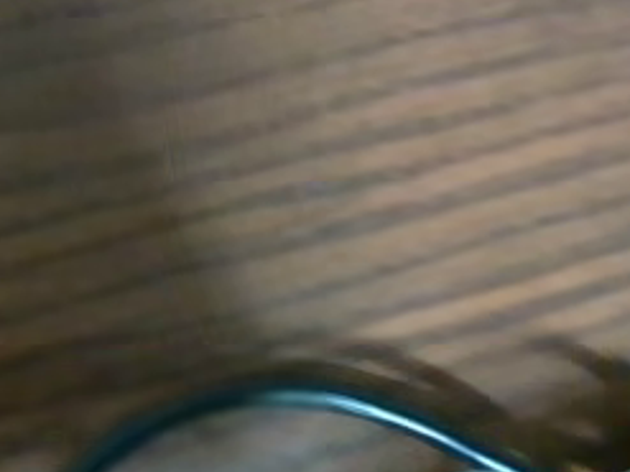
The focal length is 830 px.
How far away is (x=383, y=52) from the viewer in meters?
0.132

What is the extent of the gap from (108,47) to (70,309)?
0.121 feet

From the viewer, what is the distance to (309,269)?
0.126 meters

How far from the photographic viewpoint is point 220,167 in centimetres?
12.1

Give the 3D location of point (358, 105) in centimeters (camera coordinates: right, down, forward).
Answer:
(0.6, -1.9, 13.0)

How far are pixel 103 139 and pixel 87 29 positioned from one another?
15 millimetres

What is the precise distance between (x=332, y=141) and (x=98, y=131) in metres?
0.035

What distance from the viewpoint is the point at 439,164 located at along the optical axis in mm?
135

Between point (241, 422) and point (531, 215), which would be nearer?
point (241, 422)

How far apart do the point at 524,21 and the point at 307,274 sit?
0.177 feet

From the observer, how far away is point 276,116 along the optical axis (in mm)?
124

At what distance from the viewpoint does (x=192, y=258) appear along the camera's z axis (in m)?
0.119

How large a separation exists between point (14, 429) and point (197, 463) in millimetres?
27

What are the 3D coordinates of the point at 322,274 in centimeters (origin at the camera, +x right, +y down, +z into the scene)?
(0.1, 0.6, 12.7)

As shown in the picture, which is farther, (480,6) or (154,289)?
(480,6)

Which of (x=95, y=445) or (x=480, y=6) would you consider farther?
(x=480, y=6)

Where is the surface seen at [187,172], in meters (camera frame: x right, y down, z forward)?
(-0.019, -0.009, 0.119)

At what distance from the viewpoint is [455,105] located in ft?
0.448

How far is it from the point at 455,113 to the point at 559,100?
0.019 m

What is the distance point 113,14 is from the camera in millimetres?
115

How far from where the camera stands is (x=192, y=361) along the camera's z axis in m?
0.118
